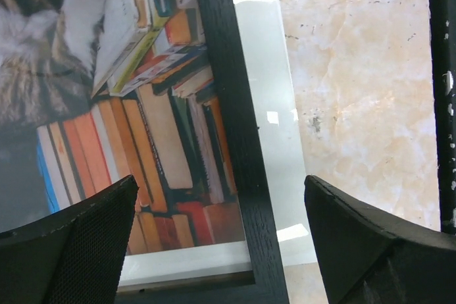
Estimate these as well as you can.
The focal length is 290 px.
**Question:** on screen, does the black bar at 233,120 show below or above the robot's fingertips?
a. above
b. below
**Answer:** a

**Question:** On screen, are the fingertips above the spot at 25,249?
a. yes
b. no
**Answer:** a

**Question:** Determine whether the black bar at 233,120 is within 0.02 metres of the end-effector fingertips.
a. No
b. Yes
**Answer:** a

